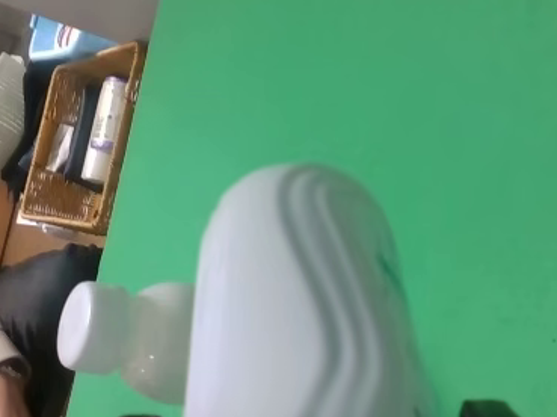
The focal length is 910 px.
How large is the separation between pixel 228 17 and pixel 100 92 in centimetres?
74.9

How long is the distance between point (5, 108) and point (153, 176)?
88.6 cm

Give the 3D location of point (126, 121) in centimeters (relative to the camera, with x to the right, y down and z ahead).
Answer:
(-21.0, -12.0, 125.8)

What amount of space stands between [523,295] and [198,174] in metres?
0.347

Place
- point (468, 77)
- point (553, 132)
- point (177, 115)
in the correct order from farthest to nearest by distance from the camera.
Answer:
point (177, 115) → point (468, 77) → point (553, 132)

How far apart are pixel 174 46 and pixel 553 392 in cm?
53.1

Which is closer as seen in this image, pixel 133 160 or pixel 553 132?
pixel 553 132

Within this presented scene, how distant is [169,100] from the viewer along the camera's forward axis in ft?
2.533

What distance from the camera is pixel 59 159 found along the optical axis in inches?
59.46

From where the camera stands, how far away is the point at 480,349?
39.2cm

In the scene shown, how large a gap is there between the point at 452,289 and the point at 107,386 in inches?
14.65

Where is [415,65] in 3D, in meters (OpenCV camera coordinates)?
(0.074, -0.077, 0.492)

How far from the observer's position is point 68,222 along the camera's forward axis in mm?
1383

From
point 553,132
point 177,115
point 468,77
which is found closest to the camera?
point 553,132

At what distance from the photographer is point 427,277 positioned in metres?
0.433

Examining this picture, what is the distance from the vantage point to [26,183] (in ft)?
5.157

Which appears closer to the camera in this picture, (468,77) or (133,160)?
(468,77)

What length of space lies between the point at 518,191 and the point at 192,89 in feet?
1.272

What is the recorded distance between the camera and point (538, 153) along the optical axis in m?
0.397

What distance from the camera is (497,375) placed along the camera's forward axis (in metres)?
0.380

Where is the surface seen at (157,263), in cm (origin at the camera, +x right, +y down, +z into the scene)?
(-9.3, 4.2, 69.7)

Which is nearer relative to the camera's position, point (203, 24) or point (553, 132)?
point (553, 132)

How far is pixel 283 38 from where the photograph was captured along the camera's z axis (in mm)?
629
